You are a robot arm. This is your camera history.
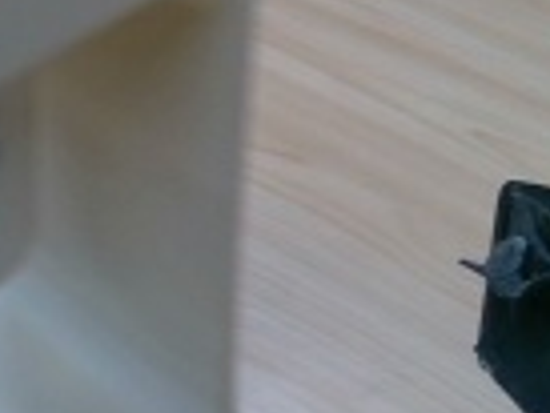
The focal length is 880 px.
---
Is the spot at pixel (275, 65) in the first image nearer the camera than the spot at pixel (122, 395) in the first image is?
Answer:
no
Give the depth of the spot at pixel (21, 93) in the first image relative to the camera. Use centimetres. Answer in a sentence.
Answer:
The distance from the camera to the spot at pixel (21, 93) in the first image is 15.8 centimetres.
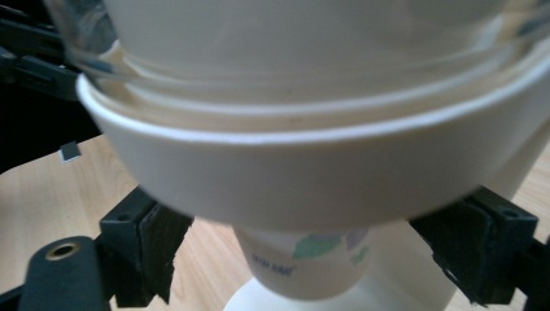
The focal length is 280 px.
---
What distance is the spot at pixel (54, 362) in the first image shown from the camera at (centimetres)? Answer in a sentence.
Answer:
From the lens, the spot at pixel (54, 362) in the first image shown is about 27.5 centimetres away.
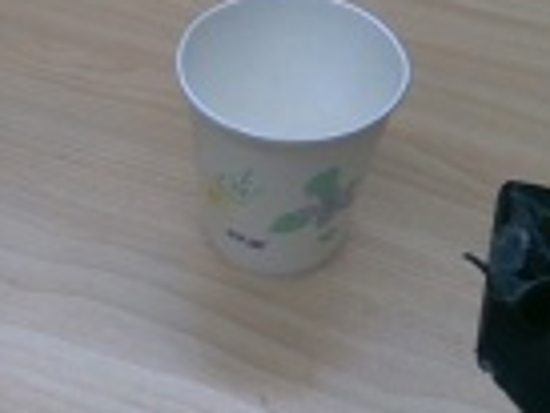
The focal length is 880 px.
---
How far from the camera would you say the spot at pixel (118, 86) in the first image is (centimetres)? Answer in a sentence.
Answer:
In camera coordinates, the spot at pixel (118, 86) in the first image has a depth of 19.6 centimetres.
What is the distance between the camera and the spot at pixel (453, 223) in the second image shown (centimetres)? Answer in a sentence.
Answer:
The spot at pixel (453, 223) in the second image shown sits 7.3 centimetres from the camera.
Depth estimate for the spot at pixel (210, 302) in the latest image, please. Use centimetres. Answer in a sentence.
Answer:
The spot at pixel (210, 302) in the latest image lies at roughly 31.5 centimetres from the camera.
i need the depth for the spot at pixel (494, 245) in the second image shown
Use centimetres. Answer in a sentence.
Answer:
Measured from the camera, the spot at pixel (494, 245) in the second image shown is 6.4 centimetres away.
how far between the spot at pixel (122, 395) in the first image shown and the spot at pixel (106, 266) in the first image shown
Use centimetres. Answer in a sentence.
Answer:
The estimated distance from the spot at pixel (106, 266) in the first image shown to the spot at pixel (122, 395) in the first image shown is 4.3 centimetres.
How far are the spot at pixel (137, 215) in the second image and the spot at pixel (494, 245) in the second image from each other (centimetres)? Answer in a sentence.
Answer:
The direct distance between the spot at pixel (137, 215) in the second image and the spot at pixel (494, 245) in the second image works out to 8.3 centimetres.
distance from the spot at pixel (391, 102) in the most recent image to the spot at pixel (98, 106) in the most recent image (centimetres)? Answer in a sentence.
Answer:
Measured in 3D, the distance from the spot at pixel (391, 102) in the most recent image to the spot at pixel (98, 106) in the most recent image is 15.6 centimetres.
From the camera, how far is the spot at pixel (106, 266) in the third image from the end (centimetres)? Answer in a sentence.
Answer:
Measured from the camera, the spot at pixel (106, 266) in the third image from the end is 24.9 centimetres away.
